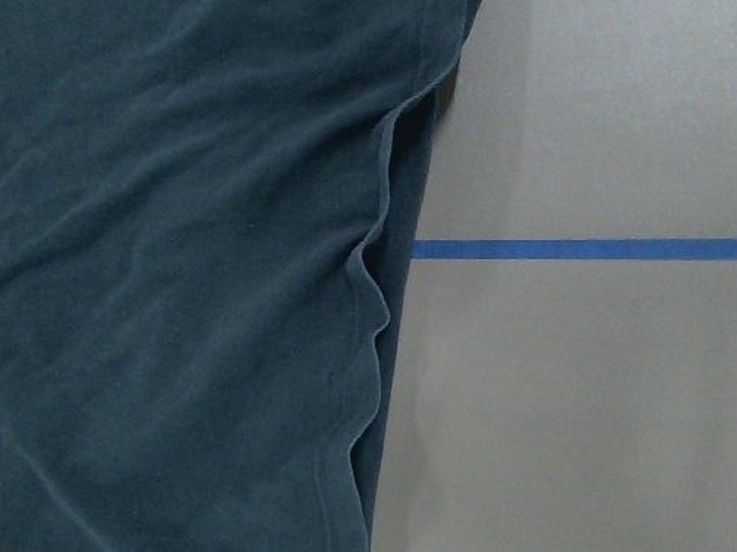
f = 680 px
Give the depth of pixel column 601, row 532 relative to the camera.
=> Around 31.5 cm.
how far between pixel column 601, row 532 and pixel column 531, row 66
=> I get 23.3 cm.
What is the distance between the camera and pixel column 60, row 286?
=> Around 40.7 cm.
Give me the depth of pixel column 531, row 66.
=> Roughly 34.8 cm.
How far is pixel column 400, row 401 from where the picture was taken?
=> 35.0 cm or so.
